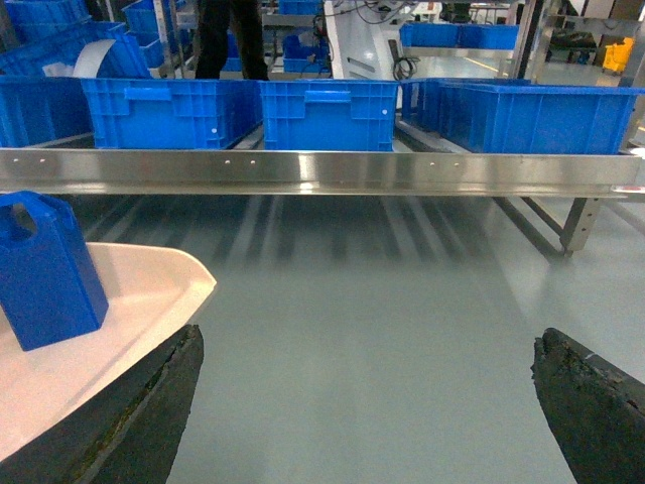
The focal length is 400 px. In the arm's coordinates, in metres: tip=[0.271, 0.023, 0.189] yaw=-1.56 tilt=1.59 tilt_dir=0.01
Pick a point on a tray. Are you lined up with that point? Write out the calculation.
Tray: pixel (157, 286)
Spot straight below the gripper: below the image
Error right in the image ≈ -0.137 m
Error up in the image ≈ 0.172 m
Image right, in the arm's axes = (cos(yaw), sin(yaw)) = (cos(-1.56), sin(-1.56)) = (0.011, -1.000)
Image up, in the arm's axes = (-sin(yaw), cos(yaw)) = (1.000, 0.011)
Move = error right * image right + error up * image up = -0.137 * (0.011, -1.000) + 0.172 * (1.000, 0.011) = (0.170, 0.139) m
New position = tip + move = (0.271, 0.023) + (0.170, 0.139) = (0.441, 0.162) m
Length of the move = sqrt(0.170^2 + 0.139^2) = 0.220 m
Lined up (within 0.02 m)? 0.220 >= 0.02, so no
